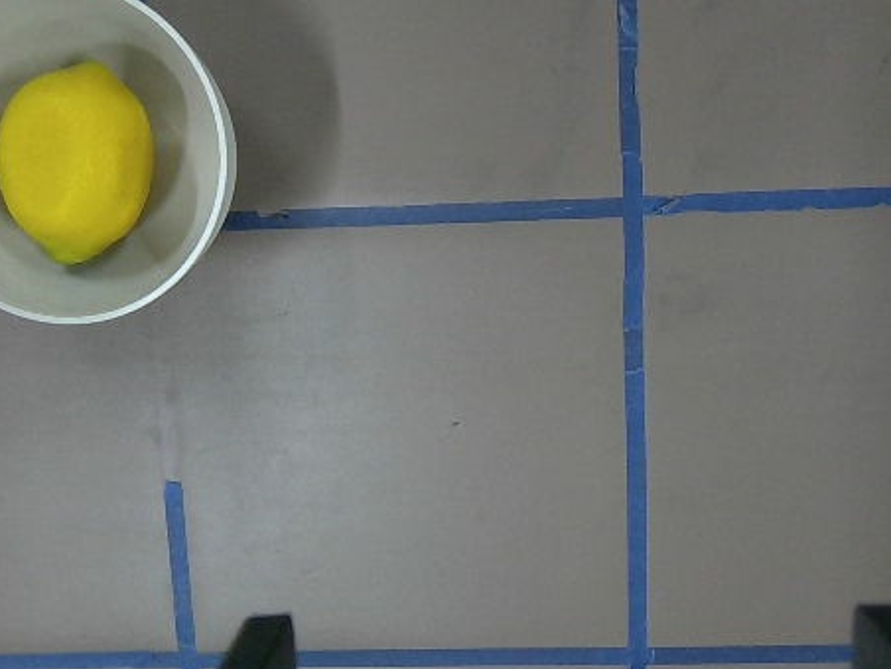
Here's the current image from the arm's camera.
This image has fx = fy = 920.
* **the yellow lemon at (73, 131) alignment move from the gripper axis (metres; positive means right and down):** [-0.203, -0.105]
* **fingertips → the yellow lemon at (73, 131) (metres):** 0.347
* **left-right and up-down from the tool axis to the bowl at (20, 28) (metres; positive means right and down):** [-0.232, -0.152]
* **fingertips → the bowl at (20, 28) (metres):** 0.391
